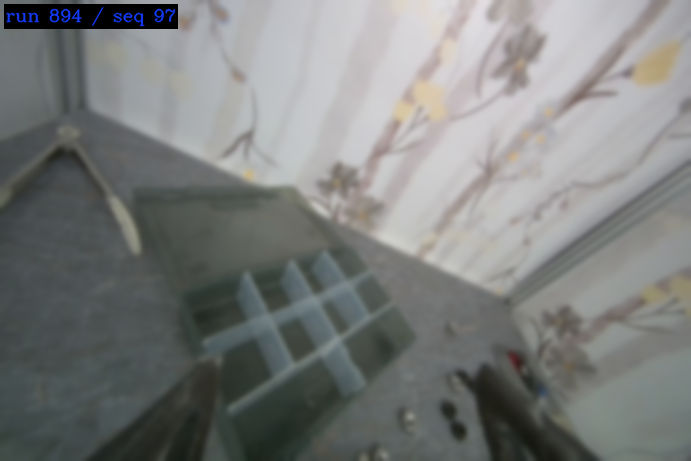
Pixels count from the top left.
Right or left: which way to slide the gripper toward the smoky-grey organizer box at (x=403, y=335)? right
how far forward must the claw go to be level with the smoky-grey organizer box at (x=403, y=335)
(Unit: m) approx. 0.254 meters
